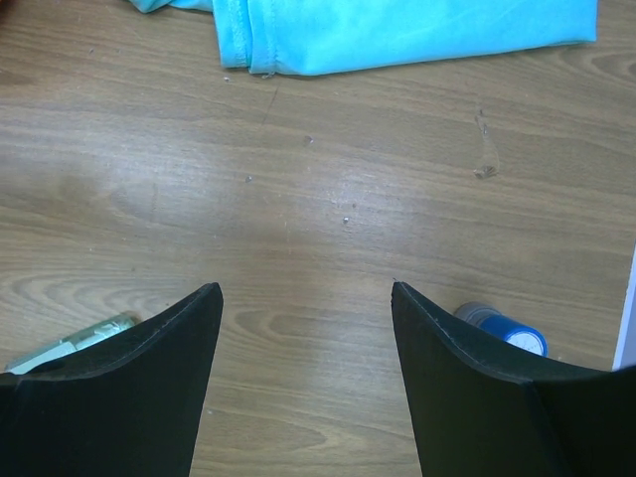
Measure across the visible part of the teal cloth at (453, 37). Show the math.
True size ≈ 24.9 cm
Opposite edges: (218, 37), (595, 37)
Size in the image = 595 − 218 = 377 px
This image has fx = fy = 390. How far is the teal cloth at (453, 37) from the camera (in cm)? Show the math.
Depth = focal length × true size ÷ size in the image = 390 × 24.9 ÷ 377 = 25.8 cm
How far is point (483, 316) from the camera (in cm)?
24.5
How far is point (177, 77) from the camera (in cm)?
25.8
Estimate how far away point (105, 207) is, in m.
0.258
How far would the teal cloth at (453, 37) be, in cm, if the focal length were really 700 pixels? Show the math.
Depth = focal length × true size ÷ size in the image = 700 × 24.9 ÷ 377 = 46.2 cm
